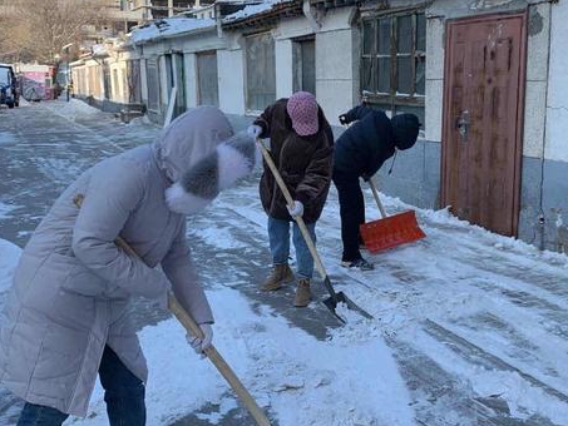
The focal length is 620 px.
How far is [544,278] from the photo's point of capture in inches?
194

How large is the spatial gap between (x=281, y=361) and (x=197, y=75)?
13840 mm

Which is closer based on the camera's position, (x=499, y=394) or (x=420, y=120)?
(x=499, y=394)

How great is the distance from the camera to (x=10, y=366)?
7.16 ft

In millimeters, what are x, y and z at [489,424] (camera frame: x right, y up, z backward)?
(984, -1008, -2964)

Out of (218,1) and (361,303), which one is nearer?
(361,303)

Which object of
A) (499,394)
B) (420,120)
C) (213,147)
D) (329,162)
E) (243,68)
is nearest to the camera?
(213,147)

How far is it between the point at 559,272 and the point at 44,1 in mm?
55751

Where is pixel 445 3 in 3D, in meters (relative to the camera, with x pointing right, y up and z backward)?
(1.81, 2.35, -6.76)

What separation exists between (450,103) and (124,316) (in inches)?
208

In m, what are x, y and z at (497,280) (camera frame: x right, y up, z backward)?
(1.72, -0.54, -4.94)

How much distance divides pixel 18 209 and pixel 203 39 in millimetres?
8503

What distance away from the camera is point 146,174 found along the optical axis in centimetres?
211

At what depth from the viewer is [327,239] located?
20.8 ft

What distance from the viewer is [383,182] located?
841cm

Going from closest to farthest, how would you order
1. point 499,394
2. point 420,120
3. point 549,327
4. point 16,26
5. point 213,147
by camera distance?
point 213,147 → point 499,394 → point 549,327 → point 420,120 → point 16,26

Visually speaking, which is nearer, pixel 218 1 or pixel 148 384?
pixel 148 384

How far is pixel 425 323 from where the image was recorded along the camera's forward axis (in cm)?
415

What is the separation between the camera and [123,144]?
52.1ft

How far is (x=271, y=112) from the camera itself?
504 centimetres

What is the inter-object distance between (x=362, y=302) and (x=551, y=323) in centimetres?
129

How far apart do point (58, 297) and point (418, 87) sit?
247 inches

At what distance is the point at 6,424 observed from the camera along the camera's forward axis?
3.18 m
